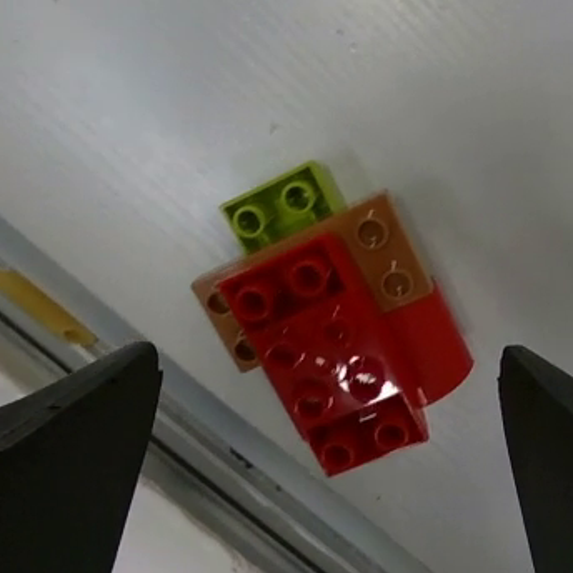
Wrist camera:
Prompt: In a horizontally flipped copy of this photo, is the lime green brick seen at 285,204 to the left or right of the brown-orange brick seen at 387,249?
[A] left [B] right
Response: [B]

Prompt: If a cursor moved straight across the picture from right to left, would it pass the lime green brick seen at 285,204 before the brown-orange brick seen at 387,249?
[A] no [B] yes
Response: [A]

